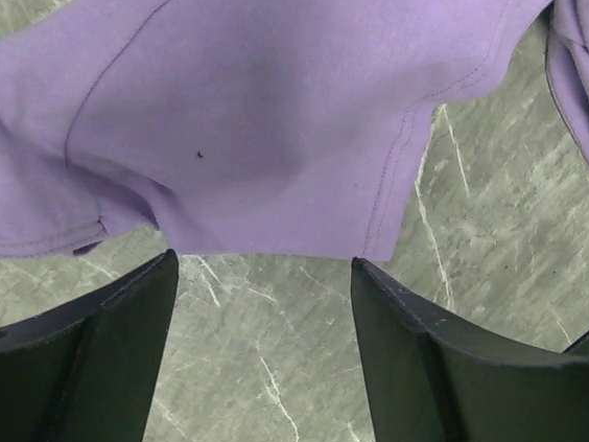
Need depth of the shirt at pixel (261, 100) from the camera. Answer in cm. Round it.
approximately 16cm
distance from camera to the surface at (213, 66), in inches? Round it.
approximately 6in
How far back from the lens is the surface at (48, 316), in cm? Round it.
approximately 9cm
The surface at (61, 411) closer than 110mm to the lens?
yes
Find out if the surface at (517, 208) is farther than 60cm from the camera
no
